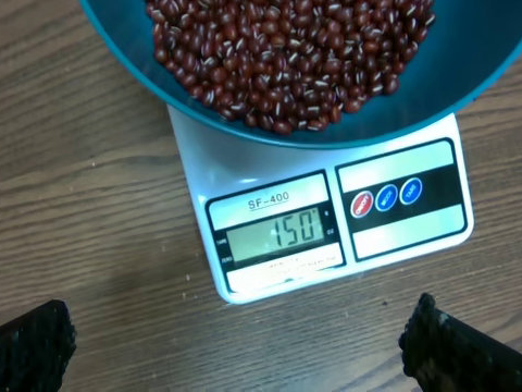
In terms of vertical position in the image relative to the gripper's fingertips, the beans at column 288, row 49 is further up.
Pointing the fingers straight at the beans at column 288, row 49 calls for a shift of 21 mm to the right and 61 mm up.
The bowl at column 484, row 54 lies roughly 123 mm from the fingertips.
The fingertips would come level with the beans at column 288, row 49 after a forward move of 109 mm.
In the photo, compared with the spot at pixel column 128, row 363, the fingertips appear higher.
